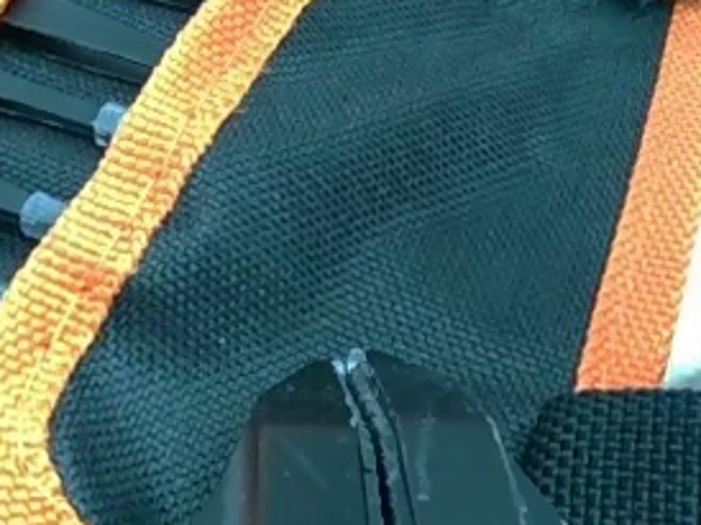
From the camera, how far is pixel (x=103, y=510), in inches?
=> around 3.5 inches
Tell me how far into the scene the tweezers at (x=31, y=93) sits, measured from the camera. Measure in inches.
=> around 5.1 inches
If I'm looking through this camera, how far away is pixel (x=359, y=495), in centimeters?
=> around 7.3 centimeters
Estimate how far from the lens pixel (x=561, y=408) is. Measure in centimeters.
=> around 10.2 centimeters
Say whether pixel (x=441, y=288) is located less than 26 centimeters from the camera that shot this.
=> yes
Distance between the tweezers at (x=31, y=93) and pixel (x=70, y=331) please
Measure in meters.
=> around 0.045 meters
